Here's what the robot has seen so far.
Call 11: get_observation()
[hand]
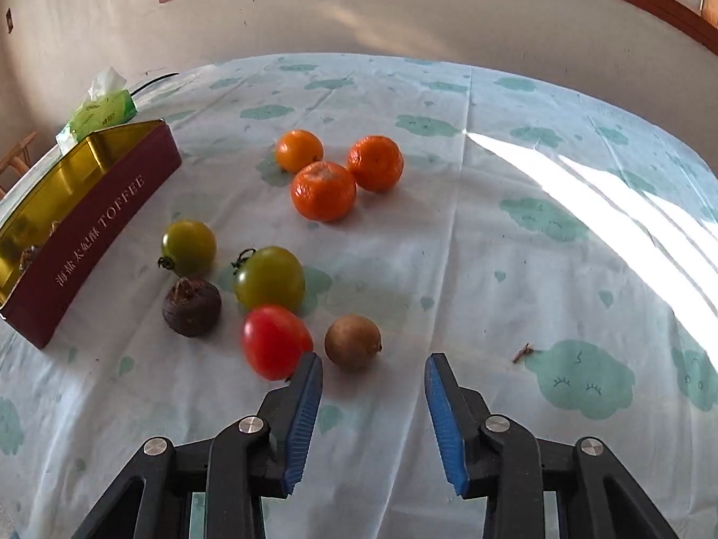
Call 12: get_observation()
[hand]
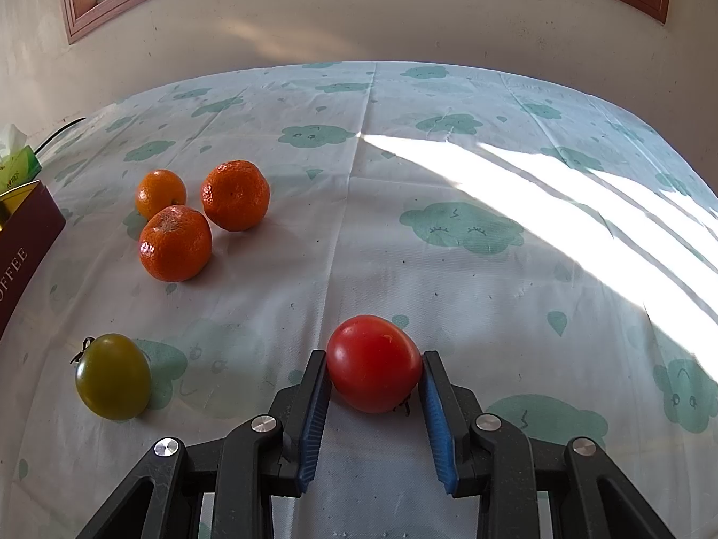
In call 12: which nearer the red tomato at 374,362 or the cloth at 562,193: red tomato
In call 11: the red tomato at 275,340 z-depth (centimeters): 13.2
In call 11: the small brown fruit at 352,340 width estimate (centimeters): 2.4
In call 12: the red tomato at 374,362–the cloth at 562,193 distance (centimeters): 19.5
